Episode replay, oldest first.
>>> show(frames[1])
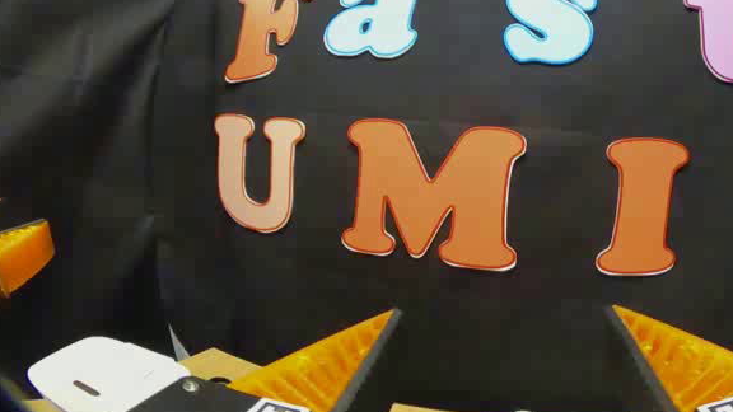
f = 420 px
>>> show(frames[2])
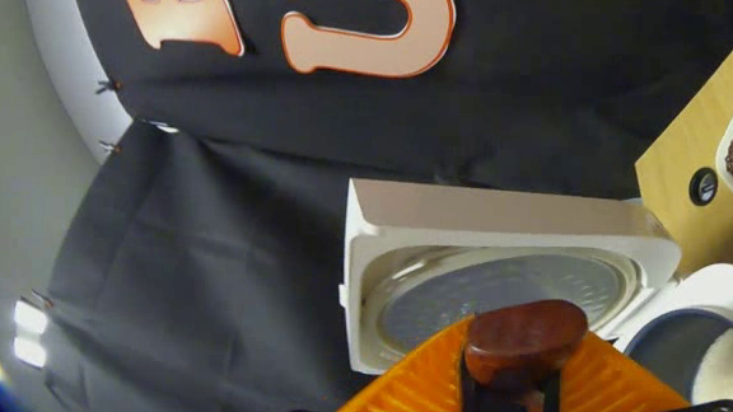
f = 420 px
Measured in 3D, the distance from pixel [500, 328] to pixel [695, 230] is 53.4 cm.
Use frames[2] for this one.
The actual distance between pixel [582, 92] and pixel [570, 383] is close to 65.8 cm.
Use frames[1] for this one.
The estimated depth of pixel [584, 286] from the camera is 70.1 cm.
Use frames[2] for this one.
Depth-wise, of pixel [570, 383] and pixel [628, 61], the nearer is pixel [570, 383].
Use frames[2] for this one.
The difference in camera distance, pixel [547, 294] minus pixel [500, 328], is 15.0 cm.
